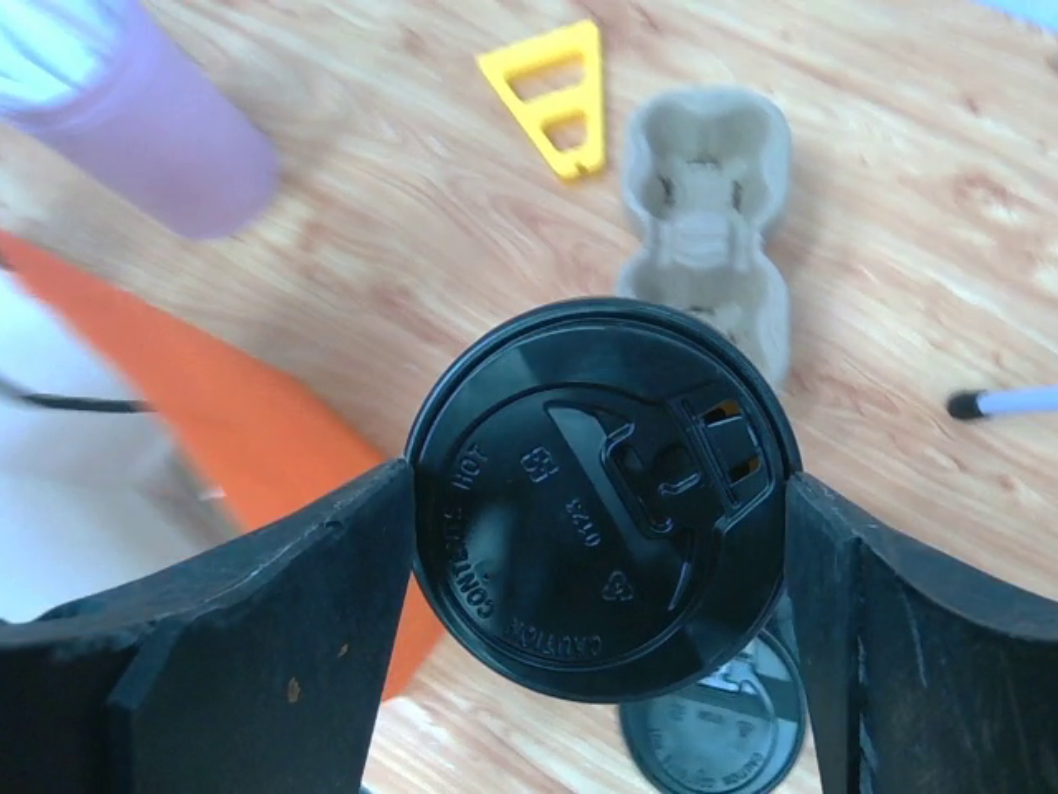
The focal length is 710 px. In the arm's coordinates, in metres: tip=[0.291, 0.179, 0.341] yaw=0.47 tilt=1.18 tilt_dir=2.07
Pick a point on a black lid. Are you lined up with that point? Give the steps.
Black lid: pixel (602, 498)
Going straight down, the gripper lands at: (597, 478)
Offset right in the picture ≈ 0.001 m
Offset up in the picture ≈ -0.005 m
Picture right, in the arm's axes = (cos(yaw), sin(yaw)) = (cos(0.47), sin(0.47)) = (0.892, 0.453)
Picture up, in the arm's axes = (-sin(yaw), cos(yaw)) = (-0.453, 0.892)
Move = offset right × picture right + offset up × picture up = 0.001 × (0.892, 0.453) + (-0.005) × (-0.453, 0.892) = (0.003, -0.004) m
New position = tip + move = (0.291, 0.179) + (0.003, -0.004) = (0.294, 0.175) m
Distance to move = √(0.003² + (-0.004)²) = 0.005 m
Lined up (within 0.02 m)? 0.005 < 0.02, so yes
